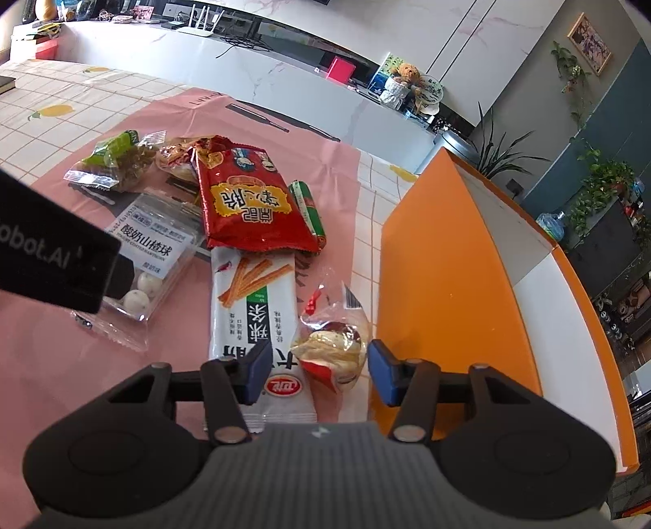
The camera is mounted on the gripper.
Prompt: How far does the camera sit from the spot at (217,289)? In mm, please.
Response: 178

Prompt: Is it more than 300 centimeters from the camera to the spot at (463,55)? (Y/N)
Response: N

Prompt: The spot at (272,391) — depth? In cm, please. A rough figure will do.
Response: 16

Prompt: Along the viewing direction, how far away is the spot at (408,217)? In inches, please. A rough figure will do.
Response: 11

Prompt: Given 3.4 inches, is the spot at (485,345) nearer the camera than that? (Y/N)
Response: N

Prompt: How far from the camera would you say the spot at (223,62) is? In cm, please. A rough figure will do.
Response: 124

